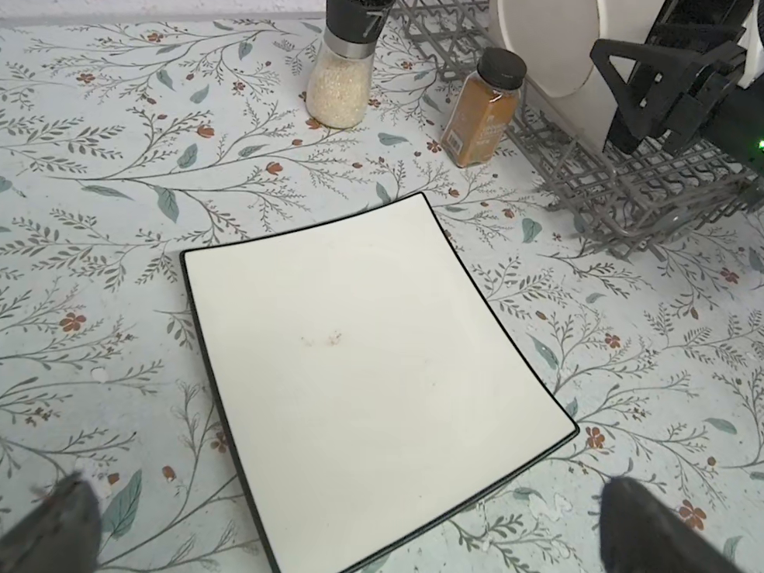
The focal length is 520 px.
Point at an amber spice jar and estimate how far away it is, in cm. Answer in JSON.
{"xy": [485, 108], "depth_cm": 48.0}
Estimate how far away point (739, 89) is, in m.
0.371
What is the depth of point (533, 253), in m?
0.482
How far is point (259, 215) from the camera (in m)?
0.443
